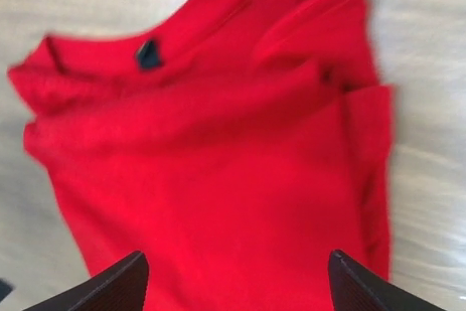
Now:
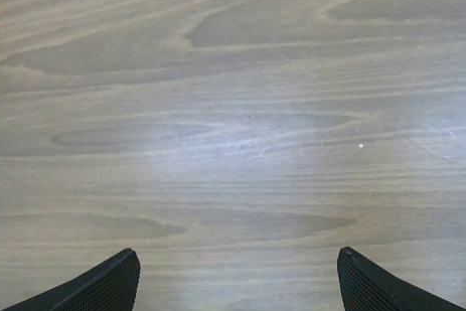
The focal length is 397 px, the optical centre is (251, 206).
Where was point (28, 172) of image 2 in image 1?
hidden
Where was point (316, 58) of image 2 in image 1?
[449, 184]
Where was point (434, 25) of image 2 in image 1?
out of view
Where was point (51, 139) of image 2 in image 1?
hidden
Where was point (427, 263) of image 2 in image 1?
out of view
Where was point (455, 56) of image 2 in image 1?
out of view
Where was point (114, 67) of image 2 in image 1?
hidden
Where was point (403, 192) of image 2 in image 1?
out of view
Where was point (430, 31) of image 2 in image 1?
out of view
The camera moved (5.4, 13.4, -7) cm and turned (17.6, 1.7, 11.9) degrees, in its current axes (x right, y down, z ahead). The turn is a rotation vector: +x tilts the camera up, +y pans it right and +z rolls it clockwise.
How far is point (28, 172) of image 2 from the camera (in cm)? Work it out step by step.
Match in image 1: hidden, so can't triangulate
Depth by eye ≈ 36.5 cm
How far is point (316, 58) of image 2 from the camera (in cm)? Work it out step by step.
Match in image 1: (449, 184)
Lens distortion: small
With the camera's turn undone = (449, 184) rotated by (-17.6, -1.7, -11.9) degrees = (441, 267)
Parallax in y = 267 − 58 = 209 px
Pixels from centre = 267 − 206 = 61 px
Depth = (focal length × move down − pixels from centre × move ahead) / parallax = (397 × 13.4 − 61 × (-7)) / 209 = (5319.8 − (-427)) / 209 = 5746.8 / 209 = 27.5 cm
